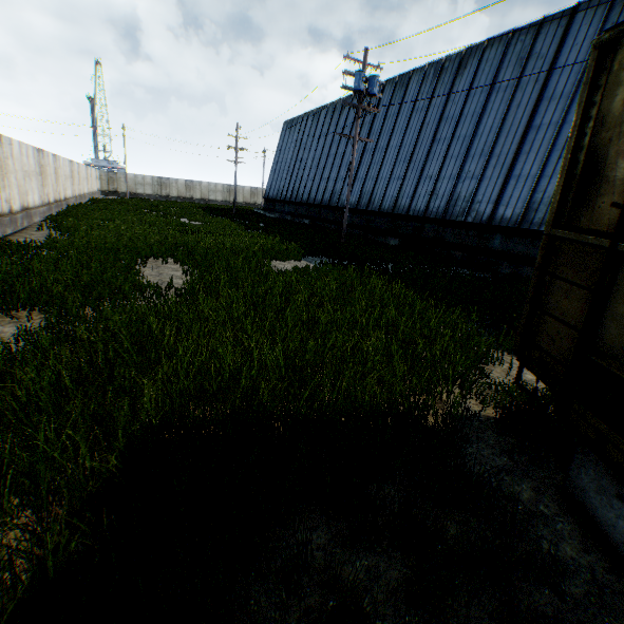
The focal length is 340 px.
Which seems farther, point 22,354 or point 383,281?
point 383,281

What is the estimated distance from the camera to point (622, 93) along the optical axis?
276 centimetres

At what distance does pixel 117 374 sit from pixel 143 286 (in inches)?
178

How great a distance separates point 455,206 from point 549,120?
513 centimetres

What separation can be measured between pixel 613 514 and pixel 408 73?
27738mm

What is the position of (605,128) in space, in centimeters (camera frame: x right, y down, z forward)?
(254, -159, 292)

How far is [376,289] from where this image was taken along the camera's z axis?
9.40 metres

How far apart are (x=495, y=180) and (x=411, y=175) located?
6075 mm

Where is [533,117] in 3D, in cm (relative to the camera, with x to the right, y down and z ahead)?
(1011, -887, 1535)

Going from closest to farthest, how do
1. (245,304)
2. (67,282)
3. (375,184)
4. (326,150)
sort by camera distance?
1. (245,304)
2. (67,282)
3. (375,184)
4. (326,150)

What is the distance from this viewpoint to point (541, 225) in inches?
567

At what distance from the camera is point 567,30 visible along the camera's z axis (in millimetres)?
14650

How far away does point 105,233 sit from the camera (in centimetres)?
1418

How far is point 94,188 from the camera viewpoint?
1655 inches

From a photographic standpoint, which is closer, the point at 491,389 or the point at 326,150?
the point at 491,389

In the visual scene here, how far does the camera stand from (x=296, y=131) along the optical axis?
3852 cm

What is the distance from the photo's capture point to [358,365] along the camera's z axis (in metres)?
5.03

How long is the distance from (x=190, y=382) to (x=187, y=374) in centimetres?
12

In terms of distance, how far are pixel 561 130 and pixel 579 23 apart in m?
4.68

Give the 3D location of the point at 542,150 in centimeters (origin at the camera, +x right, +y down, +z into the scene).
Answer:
(1011, -710, 1482)

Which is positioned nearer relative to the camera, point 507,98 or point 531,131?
point 531,131

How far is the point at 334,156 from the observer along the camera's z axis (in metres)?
30.0

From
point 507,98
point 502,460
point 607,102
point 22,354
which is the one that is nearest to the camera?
point 607,102
